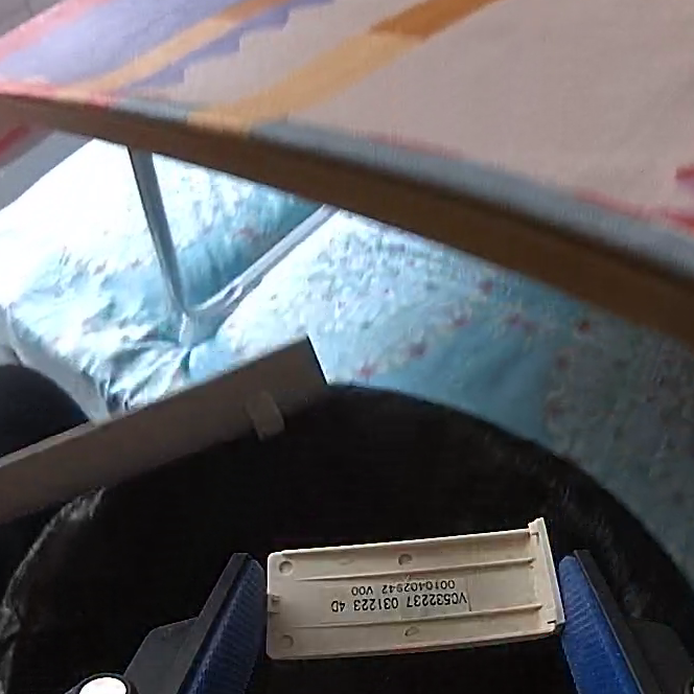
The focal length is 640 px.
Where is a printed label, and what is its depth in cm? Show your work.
Location: (408, 602)
Opposite edges: (322, 605), (467, 595)
Size in the image = sqrt((467 - 322)**2 + (605 - 595)**2) = 145 px
Actual size ~ 2.9 cm
Distance = focal length * actual size / size in the image = 640 * 2.9 / 145 = 12.8 cm
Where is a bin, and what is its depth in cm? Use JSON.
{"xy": [652, 592], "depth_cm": 18.1}
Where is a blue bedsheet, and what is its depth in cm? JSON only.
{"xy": [527, 383], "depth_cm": 42.0}
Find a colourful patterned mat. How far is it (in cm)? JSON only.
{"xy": [631, 79], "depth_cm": 16.3}
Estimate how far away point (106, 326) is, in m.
0.52
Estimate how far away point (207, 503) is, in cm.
24.9
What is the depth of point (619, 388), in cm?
41.0
